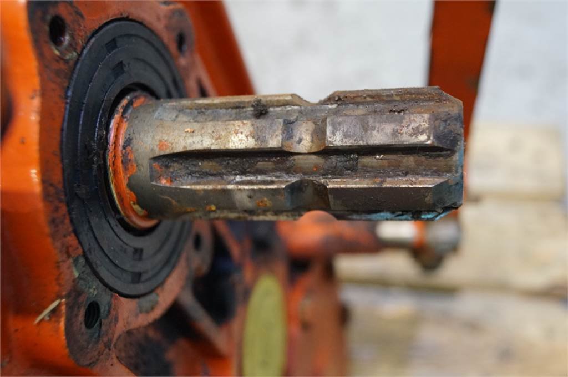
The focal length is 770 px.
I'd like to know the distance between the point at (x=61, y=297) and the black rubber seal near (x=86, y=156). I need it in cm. 4.0 cm
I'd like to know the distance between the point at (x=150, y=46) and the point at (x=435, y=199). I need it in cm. 10.4 cm
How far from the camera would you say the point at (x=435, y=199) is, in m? 0.207 m
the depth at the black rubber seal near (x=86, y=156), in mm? 218 mm
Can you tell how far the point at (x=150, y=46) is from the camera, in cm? 24.6 cm
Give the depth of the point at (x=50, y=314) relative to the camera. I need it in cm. 20.4 cm
